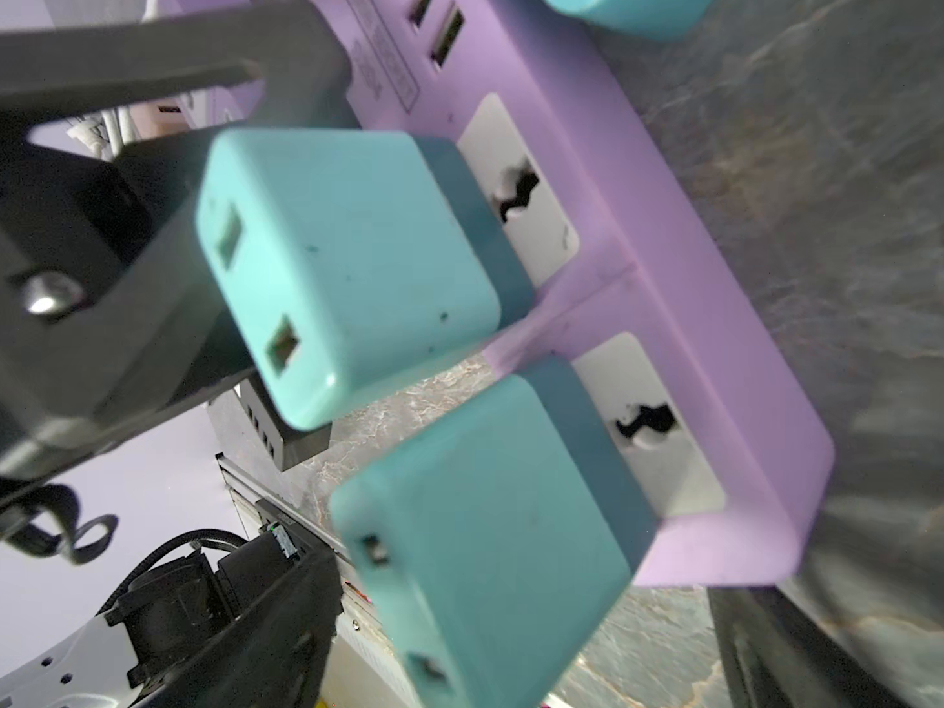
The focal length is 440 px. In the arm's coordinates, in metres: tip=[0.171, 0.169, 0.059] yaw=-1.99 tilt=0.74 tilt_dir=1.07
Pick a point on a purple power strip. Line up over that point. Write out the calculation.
Purple power strip: pixel (647, 280)
Spot straight below the gripper: (626, 460)
Gap right in the image ≈ 0.015 m
Gap up in the image ≈ 0.062 m
Image right, in the arm's axes = (cos(yaw), sin(yaw)) = (cos(-1.99), sin(-1.99)) = (-0.407, -0.913)
Image up, in the arm's axes = (-sin(yaw), cos(yaw)) = (0.913, -0.407)
Move = gap right * image right + gap up * image up = 0.015 * (-0.407, -0.913) + 0.062 * (0.913, -0.407) = (0.051, -0.039) m
Goal = tip + move = (0.171, 0.169) + (0.051, -0.039) = (0.222, 0.130) m
Distance to move = sqrt(0.051^2 + (-0.039)^2) = 0.064 m
Lined up before moving (within 0.02 m)? 0.064 >= 0.02, so no
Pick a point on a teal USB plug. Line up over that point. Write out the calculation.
Teal USB plug: pixel (363, 317)
Spot straight below the gripper: (626, 460)
Gap right in the image ≈ -0.008 m
Gap up in the image ≈ 0.061 m
Image right, in the arm's axes = (cos(yaw), sin(yaw)) = (cos(-1.99), sin(-1.99)) = (-0.407, -0.913)
Image up, in the arm's axes = (-sin(yaw), cos(yaw)) = (0.913, -0.407)
Move = gap right * image right + gap up * image up = -0.008 * (-0.407, -0.913) + 0.061 * (0.913, -0.407) = (0.059, -0.018) m
Goal = tip + move = (0.171, 0.169) + (0.059, -0.018) = (0.230, 0.151) m
Distance to move = sqrt(0.059^2 + (-0.018)^2) = 0.062 m
Lined up before moving (within 0.02 m)? 0.062 >= 0.02, so no
